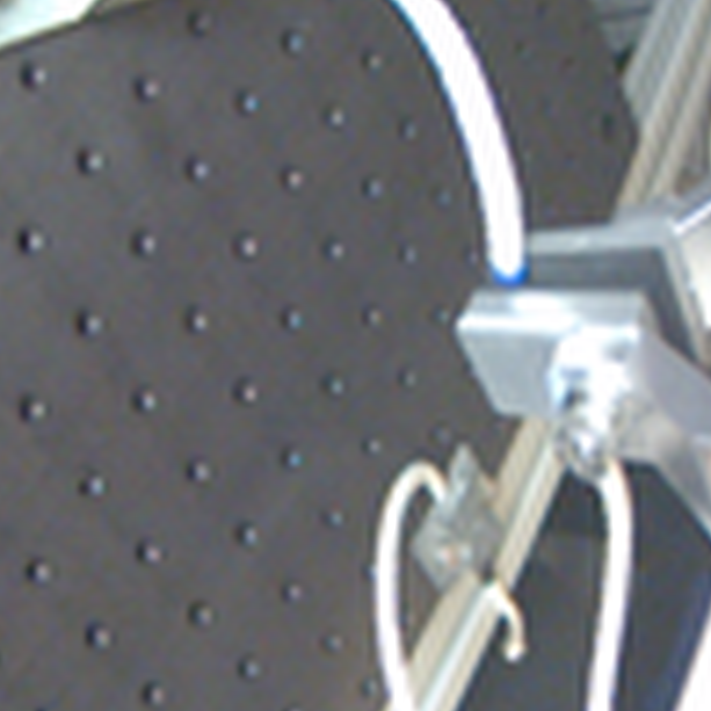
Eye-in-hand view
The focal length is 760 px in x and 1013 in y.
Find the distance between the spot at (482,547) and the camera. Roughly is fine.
31 cm
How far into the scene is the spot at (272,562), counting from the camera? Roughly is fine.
25 cm
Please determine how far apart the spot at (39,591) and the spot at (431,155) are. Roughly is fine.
18 cm
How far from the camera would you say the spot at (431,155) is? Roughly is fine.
29 cm
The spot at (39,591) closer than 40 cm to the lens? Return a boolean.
true
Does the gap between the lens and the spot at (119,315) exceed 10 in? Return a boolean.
false
